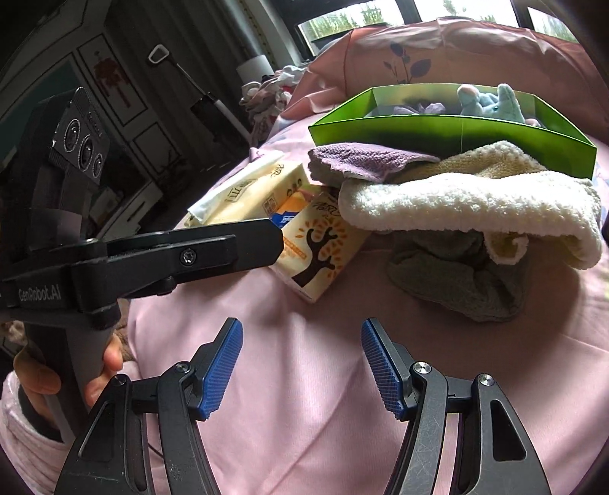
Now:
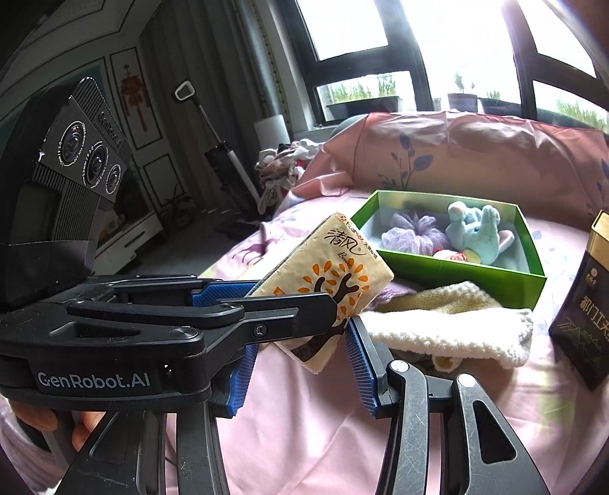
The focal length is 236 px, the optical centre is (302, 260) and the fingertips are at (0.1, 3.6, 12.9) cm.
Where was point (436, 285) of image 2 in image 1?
[463, 151]
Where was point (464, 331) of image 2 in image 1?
[525, 192]
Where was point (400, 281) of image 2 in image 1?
[413, 152]
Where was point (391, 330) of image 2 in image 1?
[414, 197]
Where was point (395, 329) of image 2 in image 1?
[419, 195]
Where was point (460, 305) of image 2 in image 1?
[504, 169]
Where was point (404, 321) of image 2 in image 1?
[430, 186]
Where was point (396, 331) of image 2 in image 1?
[421, 196]
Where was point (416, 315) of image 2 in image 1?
[446, 176]
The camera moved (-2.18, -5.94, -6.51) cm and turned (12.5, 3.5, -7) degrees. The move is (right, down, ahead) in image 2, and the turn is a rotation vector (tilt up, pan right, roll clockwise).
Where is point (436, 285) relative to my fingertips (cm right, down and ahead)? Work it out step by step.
In image 1: (463, 151)
Lens distortion: too large to triangulate
Estimated depth ≈ 22.3 cm
Right of the camera ≈ 14.4 cm
Down from the camera ≈ 2.6 cm
Offset = (right, down, depth) − fingertips = (14.4, 2.6, 22.3) − (0.1, 3.6, 12.9) = (14.3, -1.0, 9.4) cm
Between the fingers? no
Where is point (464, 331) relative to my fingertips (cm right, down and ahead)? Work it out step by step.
In image 1: (525, 192)
Lens distortion: too large to triangulate
Estimated depth ≈ 14.6 cm
Right of the camera ≈ 12.7 cm
Down from the camera ≈ 5.5 cm
Offset = (right, down, depth) − fingertips = (12.7, 5.5, 14.6) − (0.1, 3.6, 12.9) = (12.6, 1.9, 1.7) cm
Between the fingers? no
